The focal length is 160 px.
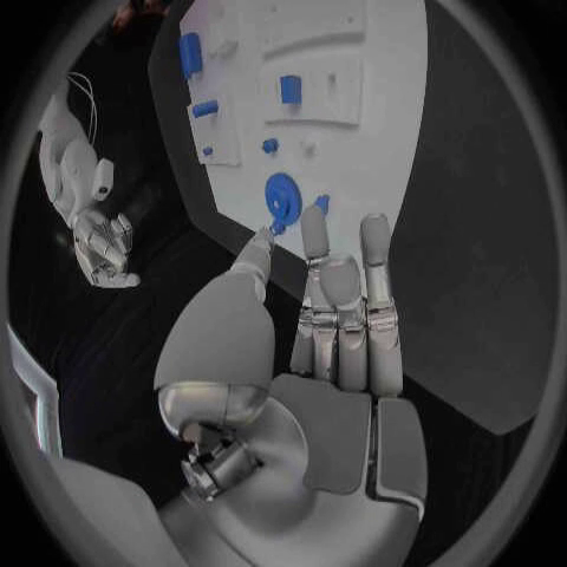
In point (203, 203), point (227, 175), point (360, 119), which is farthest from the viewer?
point (203, 203)

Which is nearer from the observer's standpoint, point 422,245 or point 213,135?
point 422,245

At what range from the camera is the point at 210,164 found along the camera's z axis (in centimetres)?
23.8

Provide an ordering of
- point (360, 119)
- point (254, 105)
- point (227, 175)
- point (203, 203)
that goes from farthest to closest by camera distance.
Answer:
point (203, 203) > point (227, 175) > point (254, 105) > point (360, 119)

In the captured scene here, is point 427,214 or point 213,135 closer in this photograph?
point 427,214

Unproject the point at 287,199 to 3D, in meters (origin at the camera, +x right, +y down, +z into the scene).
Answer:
(0.002, -0.079, 0.176)

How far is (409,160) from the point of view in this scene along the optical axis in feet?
0.323

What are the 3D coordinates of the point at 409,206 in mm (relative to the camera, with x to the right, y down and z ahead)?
(122, -63, 126)

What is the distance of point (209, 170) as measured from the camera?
24.9cm

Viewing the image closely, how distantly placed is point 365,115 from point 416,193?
0.074 m

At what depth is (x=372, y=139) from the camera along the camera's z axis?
0.107 metres

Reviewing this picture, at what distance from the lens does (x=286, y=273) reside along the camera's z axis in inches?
10.61

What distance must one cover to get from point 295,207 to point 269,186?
0.130 feet

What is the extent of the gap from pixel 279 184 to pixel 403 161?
0.131 metres

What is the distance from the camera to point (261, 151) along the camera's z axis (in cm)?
17.5

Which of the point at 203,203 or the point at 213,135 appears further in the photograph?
the point at 203,203

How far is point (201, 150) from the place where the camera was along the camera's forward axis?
0.720 ft

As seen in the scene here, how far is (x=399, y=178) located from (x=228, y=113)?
21.5cm

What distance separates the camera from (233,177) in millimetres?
226

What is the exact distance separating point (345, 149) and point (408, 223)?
88 mm

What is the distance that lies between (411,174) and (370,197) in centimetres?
4.6

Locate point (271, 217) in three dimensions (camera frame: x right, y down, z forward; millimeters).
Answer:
(-22, -77, 224)

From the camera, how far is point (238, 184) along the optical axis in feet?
0.750
